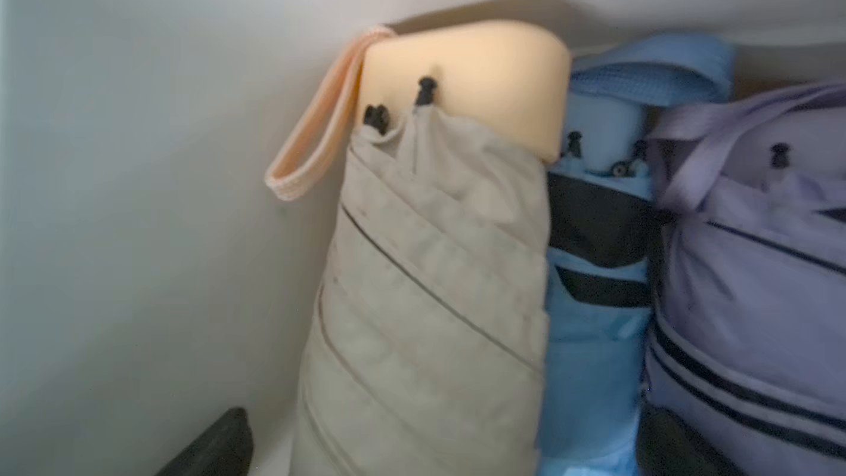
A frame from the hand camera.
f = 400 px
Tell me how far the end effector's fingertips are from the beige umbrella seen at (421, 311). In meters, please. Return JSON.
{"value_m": 0.039}
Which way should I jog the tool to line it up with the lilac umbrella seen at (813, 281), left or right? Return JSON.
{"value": "right"}
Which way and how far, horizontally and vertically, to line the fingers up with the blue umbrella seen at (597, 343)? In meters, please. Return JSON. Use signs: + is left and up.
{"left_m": -0.038, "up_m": 0.012}
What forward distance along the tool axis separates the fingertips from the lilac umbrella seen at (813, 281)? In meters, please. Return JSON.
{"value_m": 0.007}
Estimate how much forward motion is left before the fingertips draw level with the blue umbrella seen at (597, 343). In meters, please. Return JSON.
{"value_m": 0.014}
